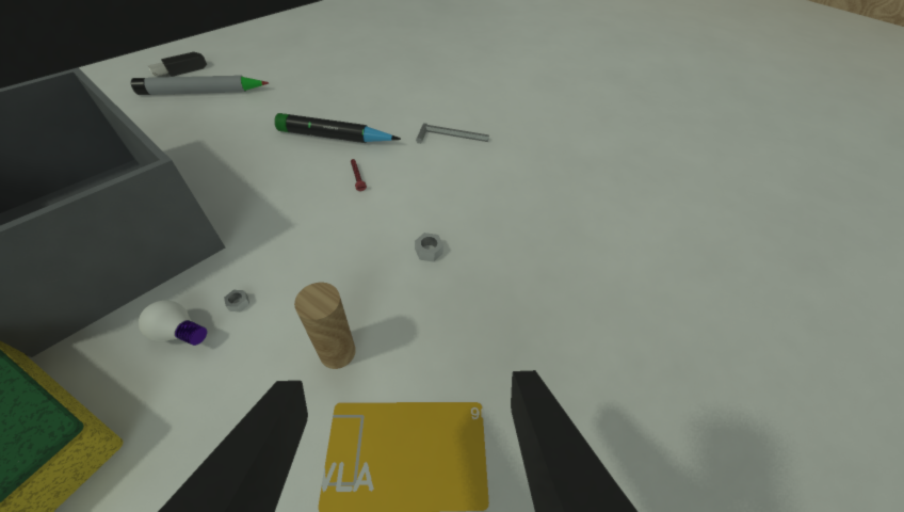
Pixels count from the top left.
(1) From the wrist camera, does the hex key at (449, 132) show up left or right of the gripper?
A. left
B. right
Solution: B
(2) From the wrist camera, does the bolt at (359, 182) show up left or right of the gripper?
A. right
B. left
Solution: B
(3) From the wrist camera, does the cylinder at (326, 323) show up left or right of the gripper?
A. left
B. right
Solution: A
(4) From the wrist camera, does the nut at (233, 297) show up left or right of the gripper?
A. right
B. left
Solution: B
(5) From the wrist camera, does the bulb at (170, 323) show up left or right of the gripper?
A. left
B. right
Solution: A
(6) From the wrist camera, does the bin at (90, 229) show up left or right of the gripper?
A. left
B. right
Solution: A
